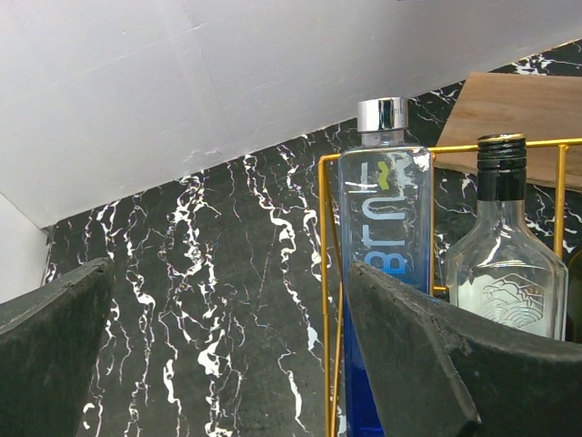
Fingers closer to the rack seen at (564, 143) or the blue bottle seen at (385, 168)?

The blue bottle.

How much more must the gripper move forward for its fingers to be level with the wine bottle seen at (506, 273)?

~2.4 in.

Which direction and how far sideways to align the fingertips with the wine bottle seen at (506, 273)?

Right by 7.4 in.

